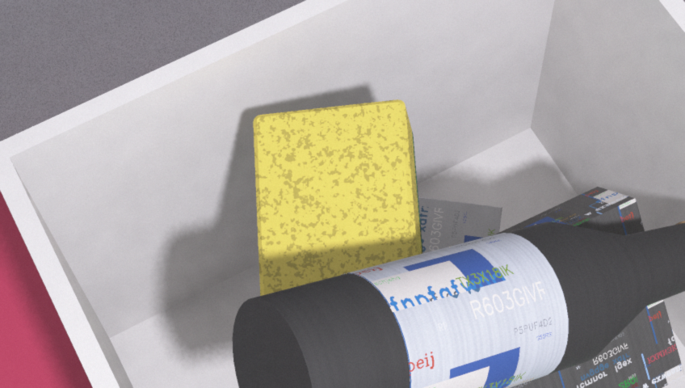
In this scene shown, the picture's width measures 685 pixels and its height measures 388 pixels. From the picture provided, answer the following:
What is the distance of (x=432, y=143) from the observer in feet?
2.44

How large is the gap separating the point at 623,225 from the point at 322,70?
158 millimetres

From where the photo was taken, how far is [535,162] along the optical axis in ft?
2.57

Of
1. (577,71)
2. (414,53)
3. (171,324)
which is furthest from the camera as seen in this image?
(171,324)

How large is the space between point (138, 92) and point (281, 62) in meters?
0.07

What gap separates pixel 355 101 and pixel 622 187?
0.522ft

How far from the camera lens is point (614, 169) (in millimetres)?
704

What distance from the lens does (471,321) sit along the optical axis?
47.8 centimetres

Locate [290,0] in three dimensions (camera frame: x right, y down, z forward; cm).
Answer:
(-7.4, -27.6, 184.8)

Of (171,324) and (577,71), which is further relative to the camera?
(171,324)

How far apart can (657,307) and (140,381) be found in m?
0.29

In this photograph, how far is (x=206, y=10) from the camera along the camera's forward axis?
184.4cm

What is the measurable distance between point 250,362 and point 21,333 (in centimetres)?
30.7

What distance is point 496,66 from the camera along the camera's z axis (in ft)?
2.31

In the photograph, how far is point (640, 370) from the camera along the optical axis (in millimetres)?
619

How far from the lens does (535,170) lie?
78.1 centimetres

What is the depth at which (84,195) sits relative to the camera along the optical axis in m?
0.60

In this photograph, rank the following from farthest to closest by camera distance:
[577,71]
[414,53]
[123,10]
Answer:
[123,10] → [577,71] → [414,53]

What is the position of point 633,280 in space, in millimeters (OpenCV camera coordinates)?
(119, 35, 528)

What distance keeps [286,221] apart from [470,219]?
163mm

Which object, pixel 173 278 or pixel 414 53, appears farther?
pixel 173 278

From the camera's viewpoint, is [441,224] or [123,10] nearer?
[441,224]

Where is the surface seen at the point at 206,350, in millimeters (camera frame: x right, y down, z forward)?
(-77, 89, 736)
